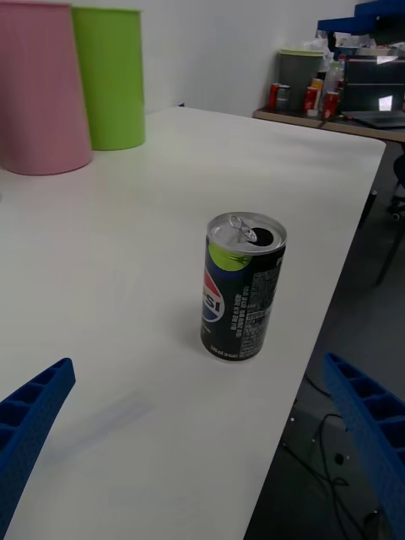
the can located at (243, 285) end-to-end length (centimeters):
11.2
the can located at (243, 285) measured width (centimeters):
4.9
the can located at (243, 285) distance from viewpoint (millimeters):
211
